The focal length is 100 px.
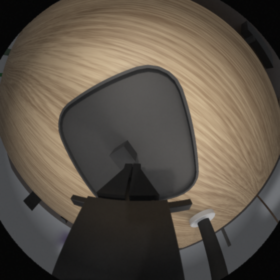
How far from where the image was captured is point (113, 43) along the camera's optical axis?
105mm

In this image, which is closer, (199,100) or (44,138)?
(199,100)

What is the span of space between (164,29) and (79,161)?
0.290 metres

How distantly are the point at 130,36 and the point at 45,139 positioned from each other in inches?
10.93

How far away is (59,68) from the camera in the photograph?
0.382ft

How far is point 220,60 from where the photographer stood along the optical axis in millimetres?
98

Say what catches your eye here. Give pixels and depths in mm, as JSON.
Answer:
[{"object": "tray", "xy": [138, 120], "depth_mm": 140}, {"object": "cube", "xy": [123, 155], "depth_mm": 128}]

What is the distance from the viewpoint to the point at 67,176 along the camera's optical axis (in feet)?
0.622

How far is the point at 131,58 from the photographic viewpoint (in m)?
0.114

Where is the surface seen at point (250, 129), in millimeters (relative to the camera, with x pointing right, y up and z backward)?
(255, 24, -129)

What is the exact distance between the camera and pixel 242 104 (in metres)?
0.117

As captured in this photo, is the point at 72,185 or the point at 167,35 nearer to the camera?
the point at 167,35

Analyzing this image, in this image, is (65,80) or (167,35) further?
(65,80)

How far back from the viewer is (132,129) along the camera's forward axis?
14.4cm

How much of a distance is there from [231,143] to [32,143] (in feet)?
1.662

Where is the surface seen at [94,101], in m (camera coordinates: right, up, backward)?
(-0.069, 0.059, -0.134)

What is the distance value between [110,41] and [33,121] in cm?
26.5

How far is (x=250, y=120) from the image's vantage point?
12.3 cm
